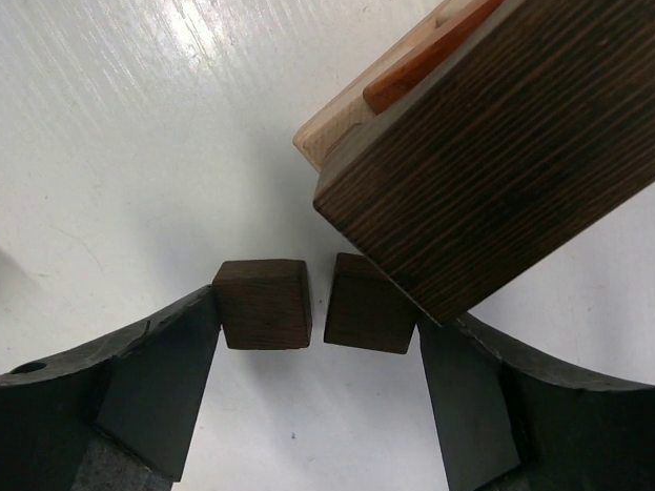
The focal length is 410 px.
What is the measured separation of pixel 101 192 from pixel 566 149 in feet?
0.455

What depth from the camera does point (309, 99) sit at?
12.2 centimetres

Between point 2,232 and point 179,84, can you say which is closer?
point 179,84

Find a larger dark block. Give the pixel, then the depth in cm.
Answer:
(503, 141), 5.2 cm

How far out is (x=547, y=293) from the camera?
147 mm

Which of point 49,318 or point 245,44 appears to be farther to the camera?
point 49,318

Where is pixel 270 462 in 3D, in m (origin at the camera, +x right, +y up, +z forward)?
(-0.027, -0.104, 0.197)

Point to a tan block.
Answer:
[334,137]

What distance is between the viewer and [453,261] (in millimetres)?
60

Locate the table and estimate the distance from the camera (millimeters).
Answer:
(114, 121), 129 millimeters

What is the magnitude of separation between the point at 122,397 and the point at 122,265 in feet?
0.265

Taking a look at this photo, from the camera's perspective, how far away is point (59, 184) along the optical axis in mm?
139

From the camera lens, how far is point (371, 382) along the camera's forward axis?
17.1 centimetres

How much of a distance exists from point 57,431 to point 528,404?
0.073 m

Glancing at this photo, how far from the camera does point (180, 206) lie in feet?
0.461

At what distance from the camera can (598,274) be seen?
0.142m

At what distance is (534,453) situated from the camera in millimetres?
62

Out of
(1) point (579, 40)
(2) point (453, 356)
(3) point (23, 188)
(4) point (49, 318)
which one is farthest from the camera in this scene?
(4) point (49, 318)

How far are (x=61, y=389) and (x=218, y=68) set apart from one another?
3.65 inches

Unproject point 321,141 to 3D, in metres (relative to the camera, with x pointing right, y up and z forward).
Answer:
(-0.001, 0.021, 0.084)
